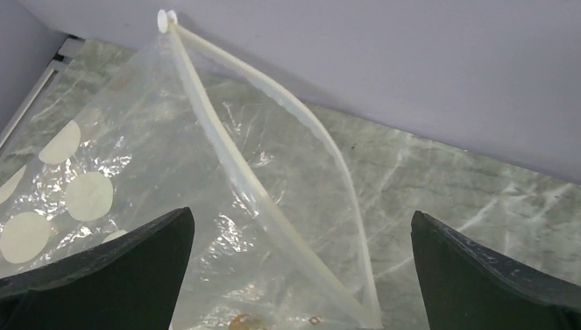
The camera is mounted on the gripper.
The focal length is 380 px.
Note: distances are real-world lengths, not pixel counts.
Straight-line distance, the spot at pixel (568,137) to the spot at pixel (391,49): 11.2 cm.
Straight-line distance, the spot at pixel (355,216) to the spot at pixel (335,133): 6.7 cm.
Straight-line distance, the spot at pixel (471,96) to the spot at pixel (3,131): 45.1 cm.
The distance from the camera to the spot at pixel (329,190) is 27.3 cm.
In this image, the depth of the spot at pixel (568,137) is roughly 20.2 cm.
